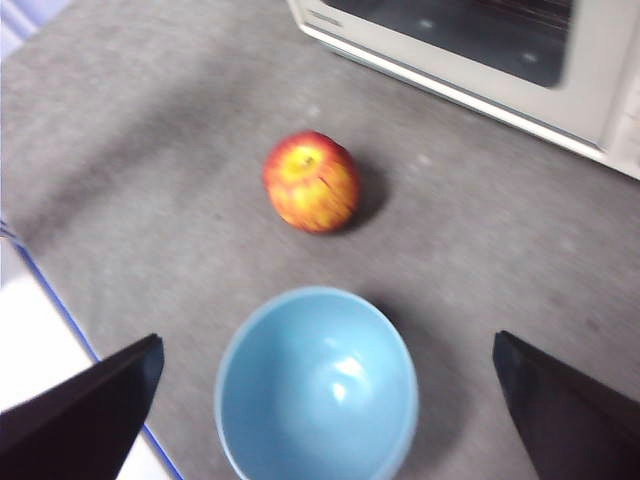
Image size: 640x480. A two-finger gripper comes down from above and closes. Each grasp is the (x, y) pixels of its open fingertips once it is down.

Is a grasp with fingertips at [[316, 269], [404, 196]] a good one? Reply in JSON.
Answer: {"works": false, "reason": "misses"}

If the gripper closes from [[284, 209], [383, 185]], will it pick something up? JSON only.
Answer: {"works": false, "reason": "finger_hits_object"}

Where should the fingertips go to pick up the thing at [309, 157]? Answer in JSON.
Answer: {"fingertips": [[266, 216], [366, 158]]}

